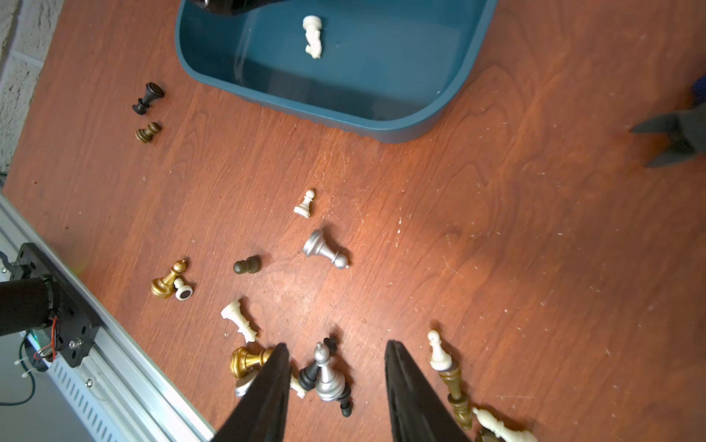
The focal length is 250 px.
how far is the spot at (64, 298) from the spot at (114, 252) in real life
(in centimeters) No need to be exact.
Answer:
roughly 10 cm
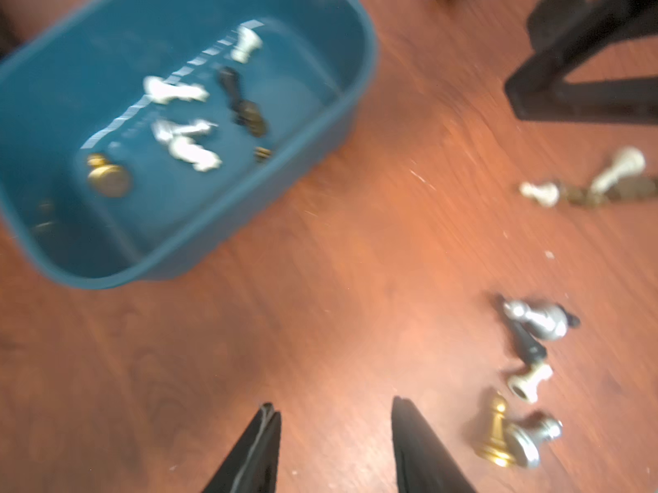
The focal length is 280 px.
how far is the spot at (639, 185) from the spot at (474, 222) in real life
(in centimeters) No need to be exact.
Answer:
roughly 13 cm
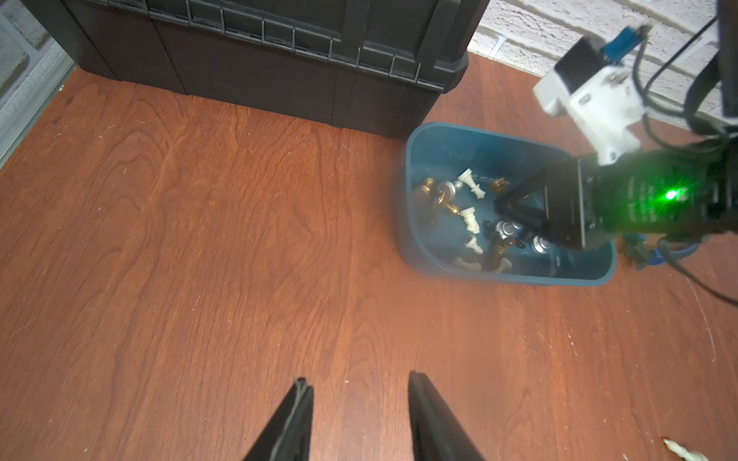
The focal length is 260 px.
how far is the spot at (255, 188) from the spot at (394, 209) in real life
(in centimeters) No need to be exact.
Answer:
roughly 16 cm
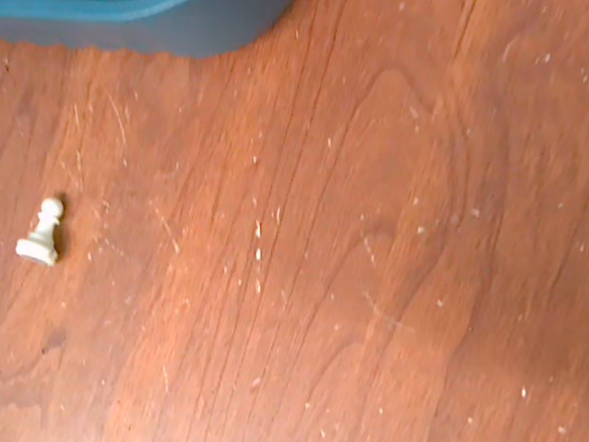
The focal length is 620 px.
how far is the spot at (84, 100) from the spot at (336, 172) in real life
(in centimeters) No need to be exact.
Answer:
roughly 11 cm
